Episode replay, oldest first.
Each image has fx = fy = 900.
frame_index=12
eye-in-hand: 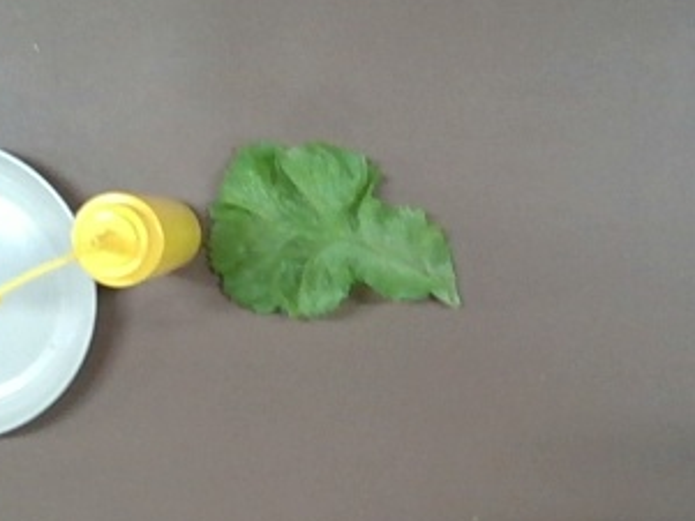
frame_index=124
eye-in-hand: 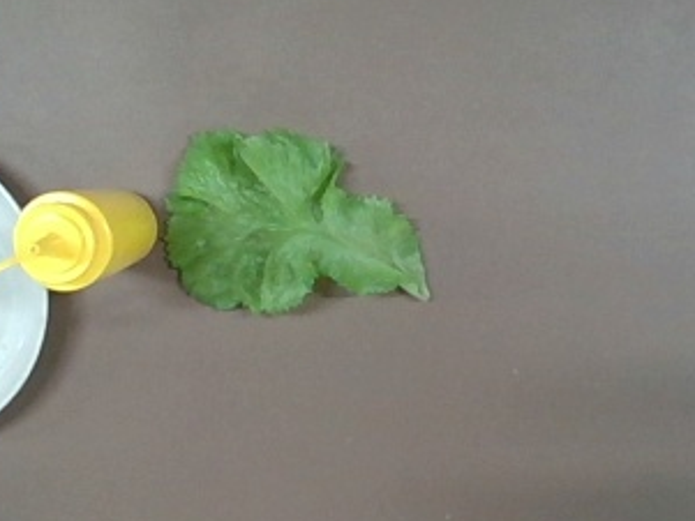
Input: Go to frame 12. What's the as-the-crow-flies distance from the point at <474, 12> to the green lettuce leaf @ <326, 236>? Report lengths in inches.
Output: 6.7in
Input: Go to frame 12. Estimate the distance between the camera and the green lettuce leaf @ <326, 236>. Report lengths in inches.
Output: 22.8in
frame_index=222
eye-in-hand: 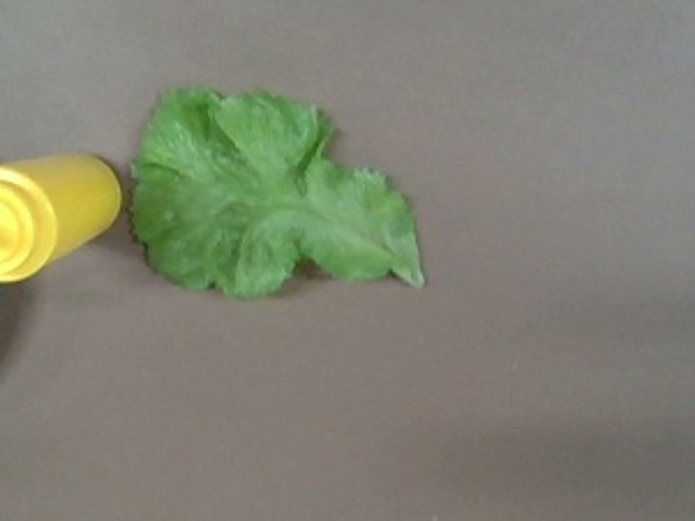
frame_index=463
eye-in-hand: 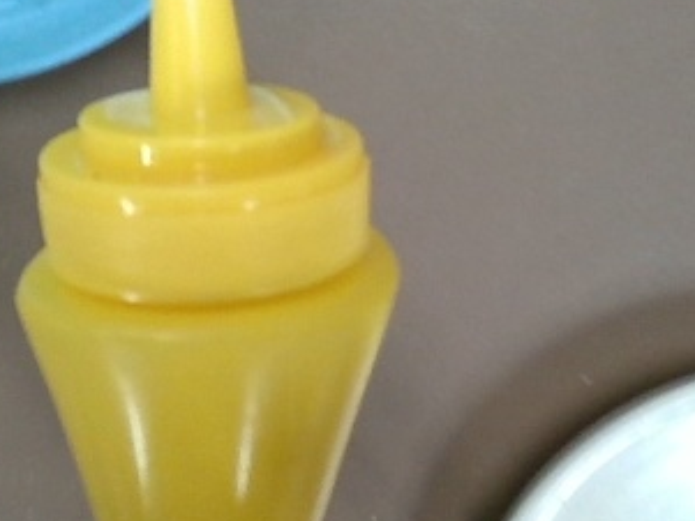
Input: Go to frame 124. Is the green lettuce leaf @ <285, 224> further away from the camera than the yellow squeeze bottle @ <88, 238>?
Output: yes
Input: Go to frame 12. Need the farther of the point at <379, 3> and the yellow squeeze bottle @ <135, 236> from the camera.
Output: the point at <379, 3>
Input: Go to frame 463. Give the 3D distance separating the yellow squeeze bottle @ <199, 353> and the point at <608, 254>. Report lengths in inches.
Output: 8.6in
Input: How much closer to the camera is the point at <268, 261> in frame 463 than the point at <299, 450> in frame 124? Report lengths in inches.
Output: 19.1in
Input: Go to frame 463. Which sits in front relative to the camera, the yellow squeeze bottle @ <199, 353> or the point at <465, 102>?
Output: the yellow squeeze bottle @ <199, 353>
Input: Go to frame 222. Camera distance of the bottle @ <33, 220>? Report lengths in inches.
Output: 14.0in
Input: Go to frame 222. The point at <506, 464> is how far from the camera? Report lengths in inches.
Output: 20.8in
